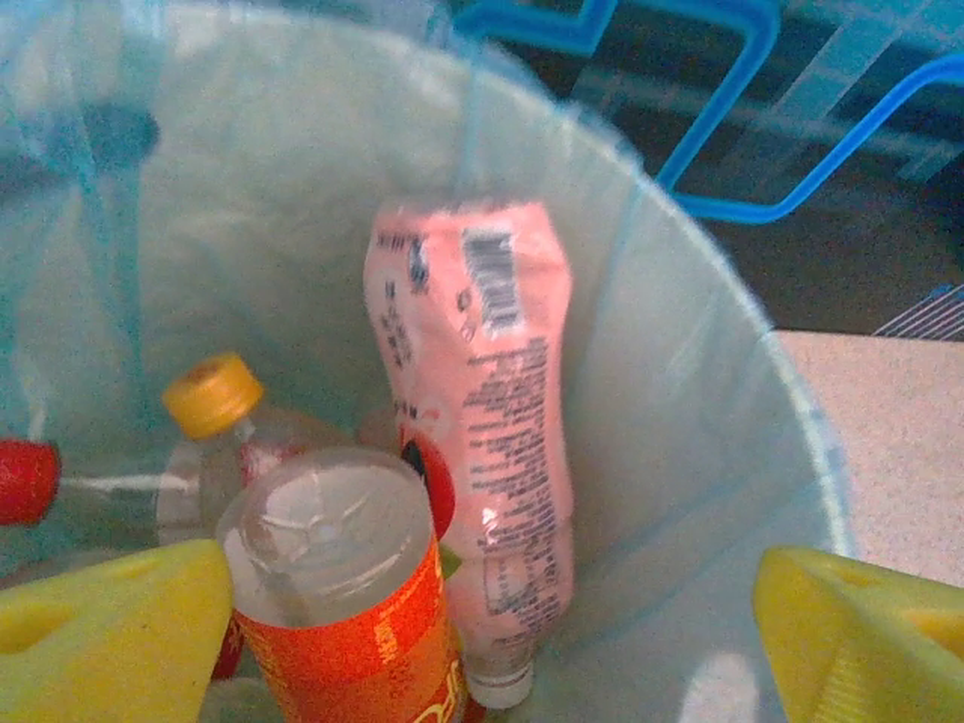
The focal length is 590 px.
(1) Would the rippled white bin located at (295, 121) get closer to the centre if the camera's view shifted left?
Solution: yes
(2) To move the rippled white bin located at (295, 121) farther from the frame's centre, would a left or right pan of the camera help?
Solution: right
